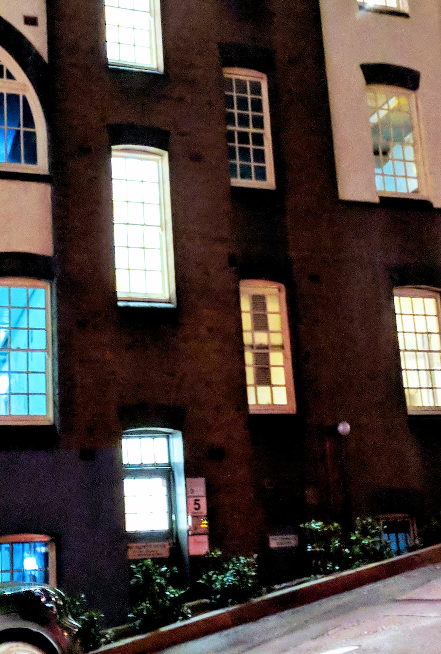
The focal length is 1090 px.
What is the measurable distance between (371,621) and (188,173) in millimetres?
8608

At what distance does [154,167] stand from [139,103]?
111 cm

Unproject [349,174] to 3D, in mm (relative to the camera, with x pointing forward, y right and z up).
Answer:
(20270, 2371, 2838)

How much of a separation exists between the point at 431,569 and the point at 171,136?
7894 mm

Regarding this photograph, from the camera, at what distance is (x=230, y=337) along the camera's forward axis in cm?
1828

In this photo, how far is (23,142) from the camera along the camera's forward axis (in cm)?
1709

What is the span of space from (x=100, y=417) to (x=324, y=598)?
426cm

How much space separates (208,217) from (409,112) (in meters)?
5.58

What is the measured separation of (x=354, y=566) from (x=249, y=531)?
5.62 feet

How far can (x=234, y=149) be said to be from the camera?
19.3 meters

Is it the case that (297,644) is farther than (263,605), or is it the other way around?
(263,605)

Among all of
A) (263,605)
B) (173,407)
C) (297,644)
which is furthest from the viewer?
(173,407)

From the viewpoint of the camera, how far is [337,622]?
41.8 ft

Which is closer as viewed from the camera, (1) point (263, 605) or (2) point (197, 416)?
(1) point (263, 605)

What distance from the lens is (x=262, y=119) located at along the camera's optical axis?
19678 mm

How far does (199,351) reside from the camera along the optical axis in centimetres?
1796

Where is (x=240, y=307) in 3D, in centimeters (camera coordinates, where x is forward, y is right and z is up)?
(1875, 33, 36)

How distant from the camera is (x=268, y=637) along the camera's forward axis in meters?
12.7

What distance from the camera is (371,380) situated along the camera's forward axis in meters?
19.7

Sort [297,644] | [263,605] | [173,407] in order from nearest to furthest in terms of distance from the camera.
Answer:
[297,644], [263,605], [173,407]

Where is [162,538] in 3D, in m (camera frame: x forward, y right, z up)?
(17.49, -0.93, -3.27)

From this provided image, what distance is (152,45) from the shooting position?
18708mm
